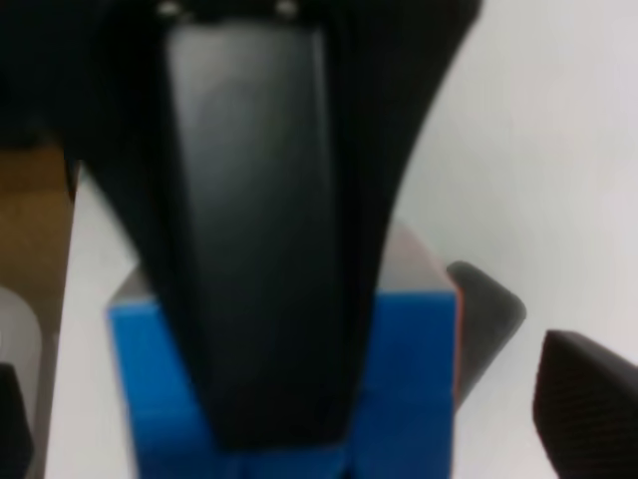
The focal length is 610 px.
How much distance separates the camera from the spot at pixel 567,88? It's about 44.5 cm away.
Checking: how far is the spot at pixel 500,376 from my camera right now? I'd say 37.2 cm.
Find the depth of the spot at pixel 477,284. Around 38.5 cm.
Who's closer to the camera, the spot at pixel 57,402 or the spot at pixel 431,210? I'd say the spot at pixel 57,402.
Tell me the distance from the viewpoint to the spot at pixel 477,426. It's roughly 36.1 cm from the lens.
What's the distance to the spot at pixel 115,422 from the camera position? 34.7 cm or so.
